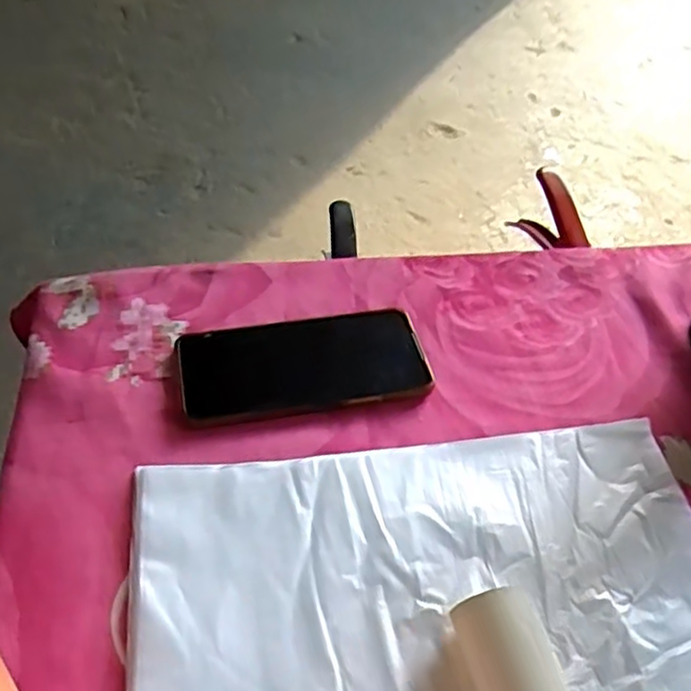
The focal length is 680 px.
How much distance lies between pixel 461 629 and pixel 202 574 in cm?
13.4

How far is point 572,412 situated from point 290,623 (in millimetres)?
227

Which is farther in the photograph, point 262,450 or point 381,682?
point 262,450

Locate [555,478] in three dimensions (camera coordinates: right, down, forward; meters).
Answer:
(0.121, 0.077, 0.400)

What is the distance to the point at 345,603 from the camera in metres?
0.346

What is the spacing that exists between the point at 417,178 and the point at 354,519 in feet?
4.292

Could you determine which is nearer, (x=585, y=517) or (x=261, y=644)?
(x=261, y=644)

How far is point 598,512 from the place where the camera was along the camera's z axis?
1.277ft

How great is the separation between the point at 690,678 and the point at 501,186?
1.387 m

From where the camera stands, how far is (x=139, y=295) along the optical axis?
49.3 centimetres

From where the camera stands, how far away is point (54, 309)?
1.583 ft

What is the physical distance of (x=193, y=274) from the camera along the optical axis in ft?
1.646

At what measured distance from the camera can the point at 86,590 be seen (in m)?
0.350

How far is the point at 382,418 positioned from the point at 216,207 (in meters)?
1.194

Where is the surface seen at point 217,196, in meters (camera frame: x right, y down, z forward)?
(-0.286, -0.332, 1.508)

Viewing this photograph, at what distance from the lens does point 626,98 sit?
185.9cm

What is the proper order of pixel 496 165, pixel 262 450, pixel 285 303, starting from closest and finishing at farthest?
pixel 262 450 → pixel 285 303 → pixel 496 165

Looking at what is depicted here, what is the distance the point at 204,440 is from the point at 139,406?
52 millimetres

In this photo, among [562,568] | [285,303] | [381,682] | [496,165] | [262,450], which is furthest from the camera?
[496,165]

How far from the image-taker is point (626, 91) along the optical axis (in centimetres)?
188.8

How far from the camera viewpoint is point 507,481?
395 millimetres

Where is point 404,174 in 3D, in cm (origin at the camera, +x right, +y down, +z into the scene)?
(13.3, -39.0, 158.1)

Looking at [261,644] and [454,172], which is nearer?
[261,644]
